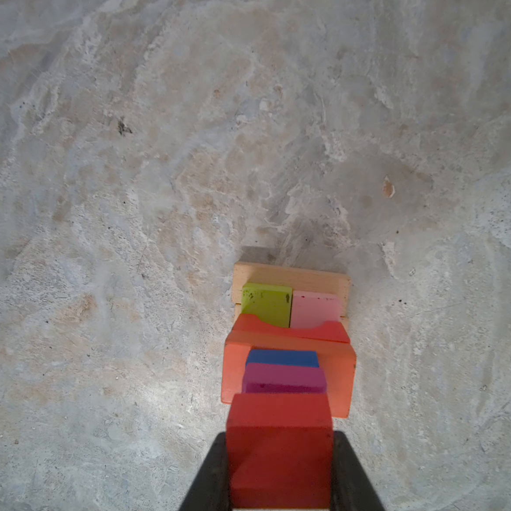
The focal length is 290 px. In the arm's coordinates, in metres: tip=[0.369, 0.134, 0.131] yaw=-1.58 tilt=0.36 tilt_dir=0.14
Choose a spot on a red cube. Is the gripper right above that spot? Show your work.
Red cube: pixel (280, 467)
Going straight down, the gripper lands at: (278, 451)
Error right in the picture ≈ 0.001 m
Error up in the picture ≈ 0.004 m
Picture right, in the arm's axes = (cos(yaw), sin(yaw)) = (cos(-1.58), sin(-1.58)) = (-0.009, -1.000)
Picture up, in the arm's axes = (-sin(yaw), cos(yaw)) = (1.000, -0.009)
Move = error right * picture right + error up * picture up = 0.001 * (-0.009, -1.000) + 0.004 * (1.000, -0.009) = (0.004, -0.001) m
Target = tip + move = (0.369, 0.134) + (0.004, -0.001) = (0.373, 0.133) m
Length of the move = sqrt(0.004^2 + (-0.001)^2) = 0.004 m
Lined up (within 0.02 m)? 0.004 < 0.02, so yes
